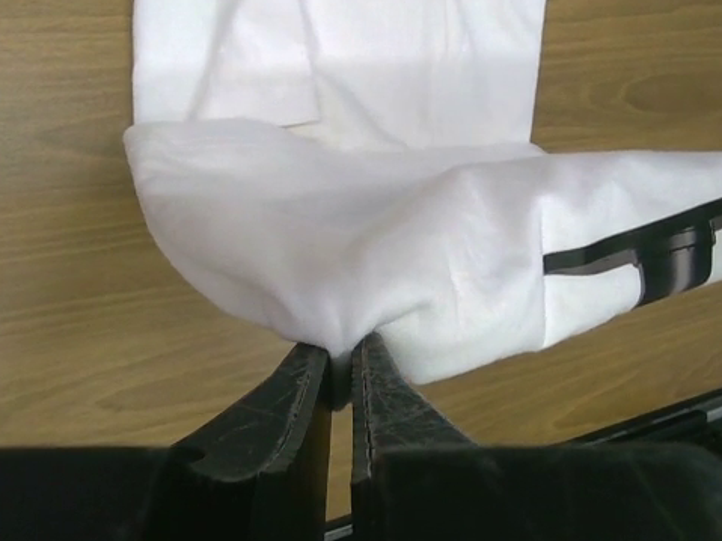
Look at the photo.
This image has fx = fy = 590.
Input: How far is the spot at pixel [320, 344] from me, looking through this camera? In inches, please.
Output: 5.1
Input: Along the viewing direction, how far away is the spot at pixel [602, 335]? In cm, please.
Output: 44.9
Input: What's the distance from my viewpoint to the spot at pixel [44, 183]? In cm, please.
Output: 27.8
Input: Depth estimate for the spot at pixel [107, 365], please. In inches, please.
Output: 11.9
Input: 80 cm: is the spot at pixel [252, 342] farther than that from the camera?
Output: no
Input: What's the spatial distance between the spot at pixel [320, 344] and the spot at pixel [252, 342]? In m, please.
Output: 0.212
